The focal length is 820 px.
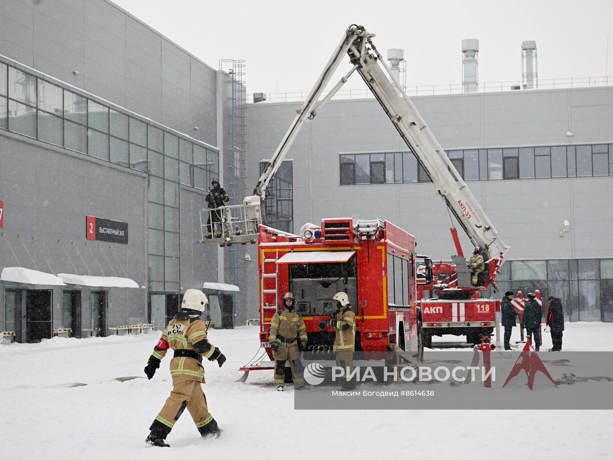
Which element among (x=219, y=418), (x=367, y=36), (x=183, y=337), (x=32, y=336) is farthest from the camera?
(x=32, y=336)

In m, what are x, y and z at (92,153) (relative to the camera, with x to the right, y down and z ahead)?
(-9.64, -3.43, 36.67)

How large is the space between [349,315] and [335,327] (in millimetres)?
315

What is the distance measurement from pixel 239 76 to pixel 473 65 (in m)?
16.3

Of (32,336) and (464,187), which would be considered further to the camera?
(32,336)

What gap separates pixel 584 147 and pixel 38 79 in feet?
107

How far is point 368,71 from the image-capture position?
23.8m

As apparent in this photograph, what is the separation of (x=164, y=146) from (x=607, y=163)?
26.6 m

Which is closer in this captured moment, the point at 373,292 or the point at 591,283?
the point at 373,292

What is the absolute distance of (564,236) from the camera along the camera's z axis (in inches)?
1977

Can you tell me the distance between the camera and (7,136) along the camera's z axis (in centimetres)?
3061

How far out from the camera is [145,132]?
4169 cm

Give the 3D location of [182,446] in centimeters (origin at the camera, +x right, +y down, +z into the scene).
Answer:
(-135, 235, 887)

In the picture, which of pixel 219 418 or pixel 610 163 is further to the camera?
pixel 610 163

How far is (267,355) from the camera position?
1780 cm

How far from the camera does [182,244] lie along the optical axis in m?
44.8

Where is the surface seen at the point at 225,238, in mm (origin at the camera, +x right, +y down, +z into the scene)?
(-2771, 291, 28056)

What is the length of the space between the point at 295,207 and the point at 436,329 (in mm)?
29532

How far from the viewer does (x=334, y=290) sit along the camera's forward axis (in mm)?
15706

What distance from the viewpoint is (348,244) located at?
587 inches

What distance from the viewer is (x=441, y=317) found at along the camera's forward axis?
2358cm

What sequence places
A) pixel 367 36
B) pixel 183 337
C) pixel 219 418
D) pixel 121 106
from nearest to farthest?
pixel 183 337, pixel 219 418, pixel 367 36, pixel 121 106

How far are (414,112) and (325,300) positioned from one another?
1053cm
